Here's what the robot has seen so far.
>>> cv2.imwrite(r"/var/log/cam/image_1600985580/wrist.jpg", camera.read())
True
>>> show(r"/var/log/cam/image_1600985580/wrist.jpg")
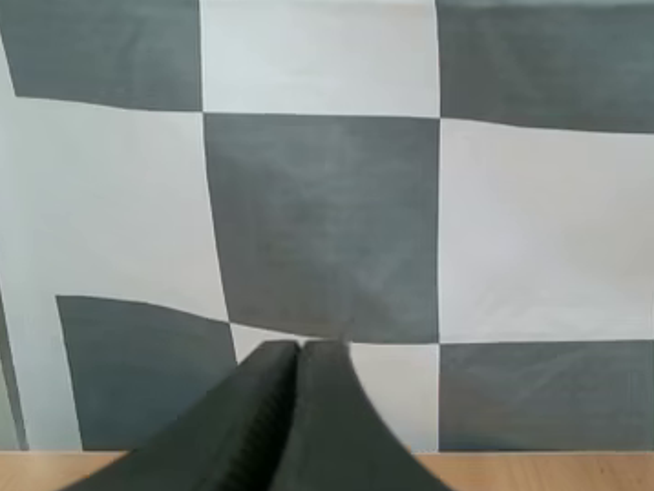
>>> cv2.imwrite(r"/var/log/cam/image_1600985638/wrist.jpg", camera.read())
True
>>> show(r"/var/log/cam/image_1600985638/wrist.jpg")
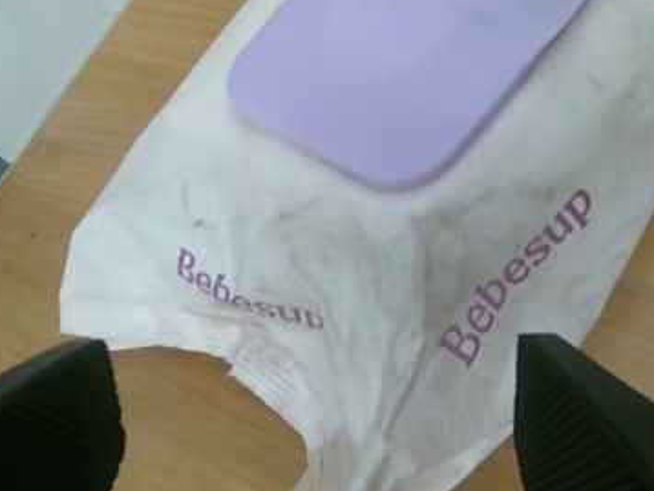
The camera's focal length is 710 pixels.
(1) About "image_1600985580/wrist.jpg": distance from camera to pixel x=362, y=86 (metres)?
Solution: approx. 0.454 m
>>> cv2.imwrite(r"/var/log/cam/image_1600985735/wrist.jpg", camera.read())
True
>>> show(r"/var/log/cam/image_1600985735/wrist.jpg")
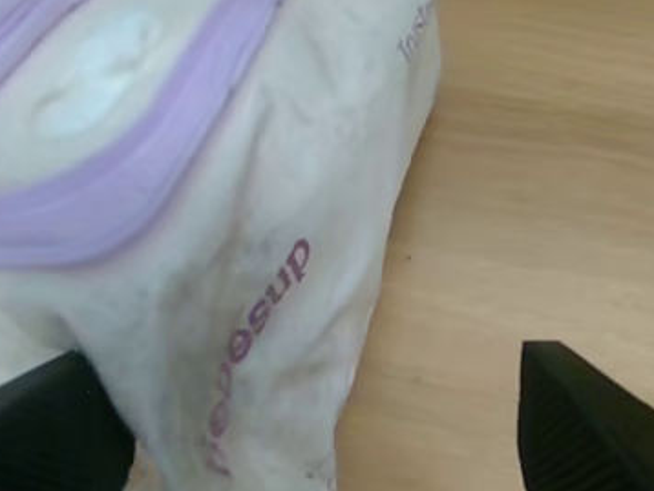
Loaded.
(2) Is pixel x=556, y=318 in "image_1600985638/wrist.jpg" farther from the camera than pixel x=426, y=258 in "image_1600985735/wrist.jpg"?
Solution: no
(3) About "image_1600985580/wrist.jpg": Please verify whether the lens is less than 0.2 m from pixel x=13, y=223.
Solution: no
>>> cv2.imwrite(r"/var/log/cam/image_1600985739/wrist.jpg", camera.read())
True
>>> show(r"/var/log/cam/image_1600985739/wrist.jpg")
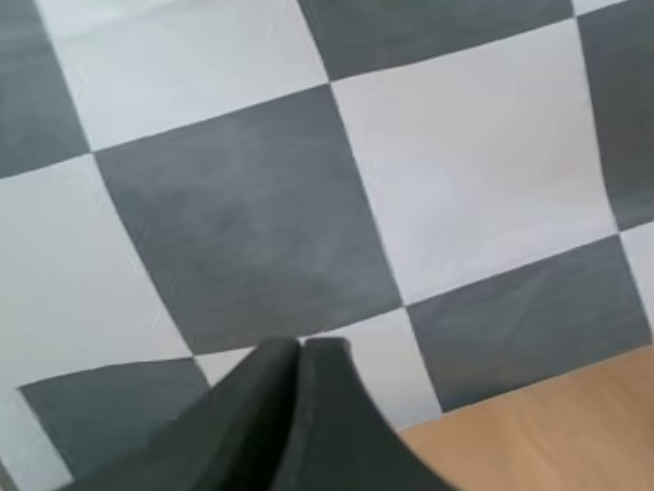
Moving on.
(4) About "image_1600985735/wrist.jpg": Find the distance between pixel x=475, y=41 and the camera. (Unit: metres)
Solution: approx. 0.254 m
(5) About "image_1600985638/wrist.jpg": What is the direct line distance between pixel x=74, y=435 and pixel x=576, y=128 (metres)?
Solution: approx. 0.117 m
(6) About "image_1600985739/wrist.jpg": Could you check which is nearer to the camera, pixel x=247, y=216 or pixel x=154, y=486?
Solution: pixel x=154, y=486
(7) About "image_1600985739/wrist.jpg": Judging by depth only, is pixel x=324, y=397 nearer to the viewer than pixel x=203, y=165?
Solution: yes
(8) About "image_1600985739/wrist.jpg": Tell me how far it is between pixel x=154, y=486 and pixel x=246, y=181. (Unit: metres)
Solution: approx. 0.392 m
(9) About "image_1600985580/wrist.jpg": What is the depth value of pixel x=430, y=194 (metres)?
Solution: approx. 0.472 m
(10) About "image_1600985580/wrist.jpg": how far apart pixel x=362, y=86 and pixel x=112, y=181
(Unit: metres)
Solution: approx. 0.184 m
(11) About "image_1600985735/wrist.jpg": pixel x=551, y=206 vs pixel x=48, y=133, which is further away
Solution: pixel x=551, y=206
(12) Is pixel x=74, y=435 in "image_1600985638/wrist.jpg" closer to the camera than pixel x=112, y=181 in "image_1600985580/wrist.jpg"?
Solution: yes
